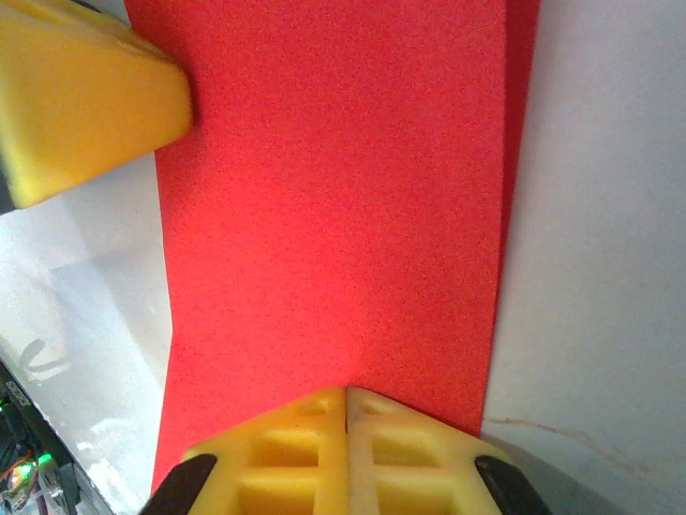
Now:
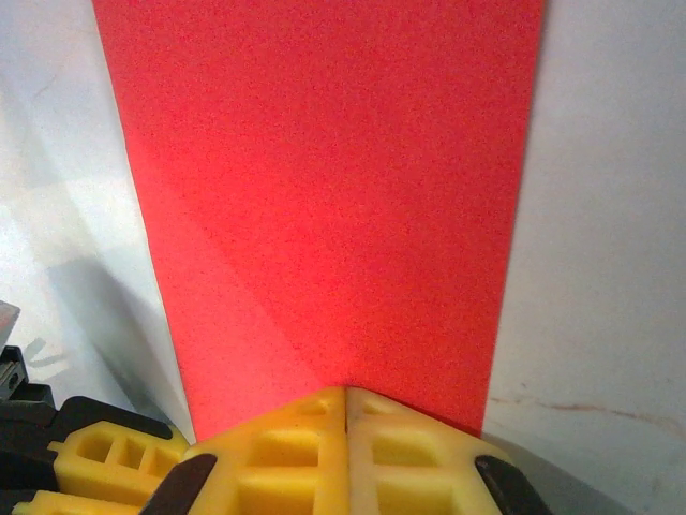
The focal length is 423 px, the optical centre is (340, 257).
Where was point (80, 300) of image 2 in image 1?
[83, 304]
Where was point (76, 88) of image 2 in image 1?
hidden
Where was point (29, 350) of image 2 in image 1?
[28, 350]
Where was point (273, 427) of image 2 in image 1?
on the gripper
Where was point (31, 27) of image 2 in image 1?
hidden
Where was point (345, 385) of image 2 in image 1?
moved
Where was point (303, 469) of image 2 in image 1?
on the gripper
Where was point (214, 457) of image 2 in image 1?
on the gripper
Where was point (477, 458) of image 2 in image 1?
on the gripper
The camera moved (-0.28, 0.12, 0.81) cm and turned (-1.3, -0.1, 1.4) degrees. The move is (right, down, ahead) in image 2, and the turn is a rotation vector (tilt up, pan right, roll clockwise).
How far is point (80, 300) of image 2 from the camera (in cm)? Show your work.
Same point in image 1: (83, 304)
Lens distortion: small
With the camera's turn undone = (83, 304) rotated by (1.3, 0.1, -1.4) degrees = (86, 300)
Shift in x = 86 - 80 = 6 px, too small to triangulate
Depth by eye ≈ 19.0 cm
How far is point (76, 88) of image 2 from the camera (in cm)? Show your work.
Same point in image 1: hidden, so can't triangulate
Depth by eye ≈ 12.9 cm
